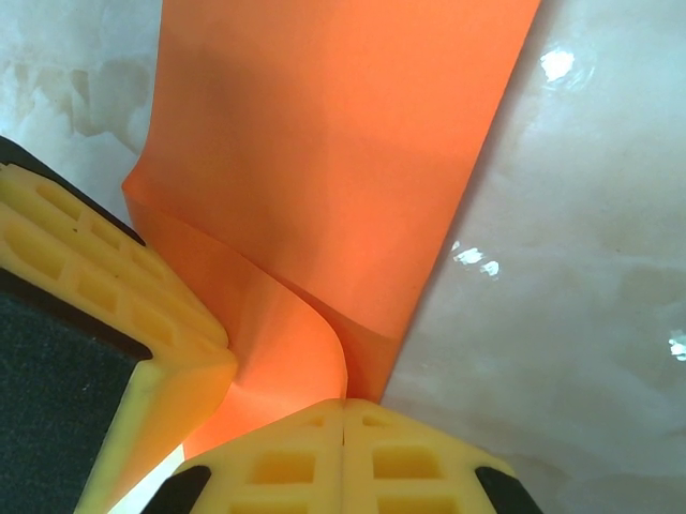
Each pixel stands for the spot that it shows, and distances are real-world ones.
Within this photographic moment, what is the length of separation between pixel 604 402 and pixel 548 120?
0.052 meters

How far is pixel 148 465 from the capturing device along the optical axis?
8.0cm

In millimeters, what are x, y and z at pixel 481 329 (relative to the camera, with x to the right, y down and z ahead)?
(27, 13, 82)

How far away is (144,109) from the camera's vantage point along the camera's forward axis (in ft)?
0.407

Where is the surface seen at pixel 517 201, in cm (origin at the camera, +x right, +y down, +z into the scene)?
(3.3, -1.1, 8.0)

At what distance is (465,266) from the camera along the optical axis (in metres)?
0.084

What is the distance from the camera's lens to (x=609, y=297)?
0.239ft

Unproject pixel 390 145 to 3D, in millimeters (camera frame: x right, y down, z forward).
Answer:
(10, -24, 87)

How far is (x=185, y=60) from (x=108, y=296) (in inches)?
2.73

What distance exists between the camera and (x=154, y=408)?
71mm

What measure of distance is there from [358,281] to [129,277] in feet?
0.163

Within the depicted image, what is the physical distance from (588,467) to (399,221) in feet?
0.187

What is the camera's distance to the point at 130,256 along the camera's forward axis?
10.0cm

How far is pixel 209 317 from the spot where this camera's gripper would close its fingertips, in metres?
0.043

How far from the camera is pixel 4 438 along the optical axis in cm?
6.0

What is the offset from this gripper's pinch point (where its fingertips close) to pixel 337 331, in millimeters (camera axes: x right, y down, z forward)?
(-2, -20, 1)

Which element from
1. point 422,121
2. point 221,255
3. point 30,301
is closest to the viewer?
point 30,301

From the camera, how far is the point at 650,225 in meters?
0.070

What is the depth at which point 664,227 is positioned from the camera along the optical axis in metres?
0.070

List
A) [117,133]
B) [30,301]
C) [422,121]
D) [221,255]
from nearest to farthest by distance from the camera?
[30,301] < [422,121] < [221,255] < [117,133]

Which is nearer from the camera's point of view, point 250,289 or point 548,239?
point 548,239

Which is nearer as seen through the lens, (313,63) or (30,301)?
(30,301)

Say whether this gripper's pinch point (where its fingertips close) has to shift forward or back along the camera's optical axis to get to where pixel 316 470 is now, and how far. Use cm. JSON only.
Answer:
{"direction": "back", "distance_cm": 3.0}

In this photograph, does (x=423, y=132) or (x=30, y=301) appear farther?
(x=423, y=132)

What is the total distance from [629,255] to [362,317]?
51 mm

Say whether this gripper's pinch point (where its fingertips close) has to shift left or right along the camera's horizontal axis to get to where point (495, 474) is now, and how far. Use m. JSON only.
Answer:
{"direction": "right", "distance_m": 0.022}

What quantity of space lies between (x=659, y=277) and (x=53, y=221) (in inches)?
4.40
